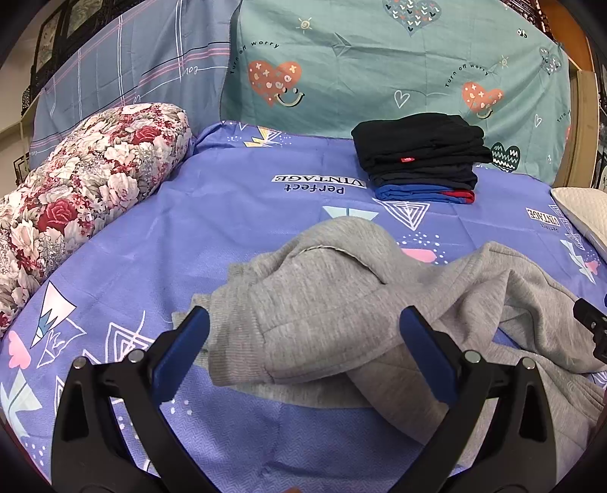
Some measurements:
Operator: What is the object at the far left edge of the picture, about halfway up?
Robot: A floral-patterned pillow or cushion.
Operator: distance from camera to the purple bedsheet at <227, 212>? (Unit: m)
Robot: 0.346
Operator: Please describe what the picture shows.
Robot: A two-fingered gripper is positioned over a crumpled grey garment on a patterned blue-purple sheet, with a stack of folded dark clothes behind it and a floral cushion to the side.
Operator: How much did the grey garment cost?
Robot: The price of the grey garment cannot be determined from the photo.
